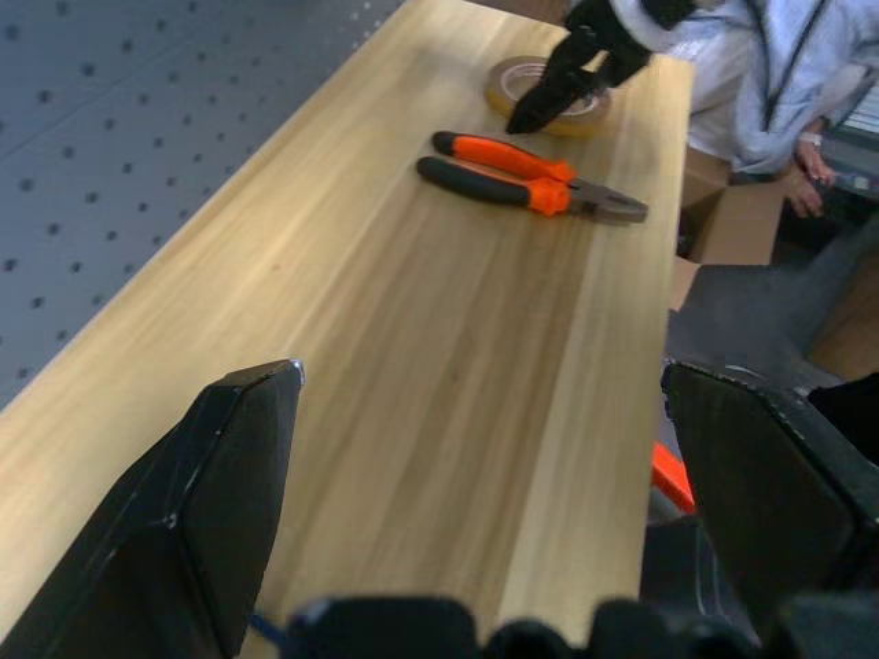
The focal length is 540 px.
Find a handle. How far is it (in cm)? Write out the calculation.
Location: (496, 154)
Edge pixels: (433, 136), (574, 178)
Span in the image = sqrt((574 - 433)**2 + (178 - 136)**2) = 147 px
Actual span ~ 10.2 cm
Distance = focal length * actual span / span in the image = 540 * 10.2 / 147 = 37.5 cm
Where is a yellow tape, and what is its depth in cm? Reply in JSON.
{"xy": [514, 76], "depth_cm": 44.6}
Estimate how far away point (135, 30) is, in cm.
23.5
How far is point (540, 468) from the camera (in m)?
0.255
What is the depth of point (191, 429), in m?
0.070
